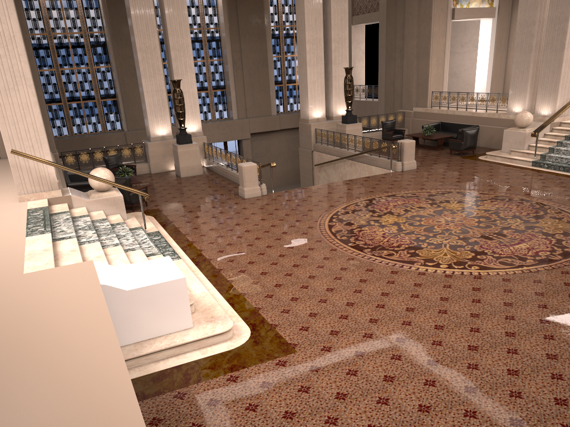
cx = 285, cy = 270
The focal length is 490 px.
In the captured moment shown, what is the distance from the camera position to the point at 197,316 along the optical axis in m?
6.20

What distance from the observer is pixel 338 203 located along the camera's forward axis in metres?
11.3

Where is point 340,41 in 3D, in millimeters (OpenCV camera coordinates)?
(1980, -8153, 17534)

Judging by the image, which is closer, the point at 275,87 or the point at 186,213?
the point at 186,213

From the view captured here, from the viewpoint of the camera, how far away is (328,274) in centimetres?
753

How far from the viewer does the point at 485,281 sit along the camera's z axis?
275 inches

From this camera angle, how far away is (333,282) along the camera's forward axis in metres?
7.27

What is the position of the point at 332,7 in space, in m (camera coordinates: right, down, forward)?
(1.65, -9.10, 17.01)

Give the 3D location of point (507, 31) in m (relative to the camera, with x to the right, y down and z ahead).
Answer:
(9.32, -10.00, 20.56)

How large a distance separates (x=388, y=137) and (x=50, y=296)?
15.5 m

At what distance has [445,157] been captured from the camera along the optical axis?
611 inches

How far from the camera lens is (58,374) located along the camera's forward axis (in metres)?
3.71

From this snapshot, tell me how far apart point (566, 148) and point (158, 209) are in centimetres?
1097

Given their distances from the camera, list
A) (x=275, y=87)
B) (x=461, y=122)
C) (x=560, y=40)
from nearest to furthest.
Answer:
(x=560, y=40) → (x=461, y=122) → (x=275, y=87)

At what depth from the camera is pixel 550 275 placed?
7.04m

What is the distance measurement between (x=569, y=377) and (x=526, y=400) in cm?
64

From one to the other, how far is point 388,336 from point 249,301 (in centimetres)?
206

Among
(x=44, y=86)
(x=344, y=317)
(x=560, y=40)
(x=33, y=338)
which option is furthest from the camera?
(x=44, y=86)

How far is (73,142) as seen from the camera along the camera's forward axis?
2070cm

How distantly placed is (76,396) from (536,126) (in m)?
15.1

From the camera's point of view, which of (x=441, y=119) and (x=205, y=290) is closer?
(x=205, y=290)

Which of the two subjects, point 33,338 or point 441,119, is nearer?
point 33,338

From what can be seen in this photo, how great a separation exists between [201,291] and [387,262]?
9.85 feet
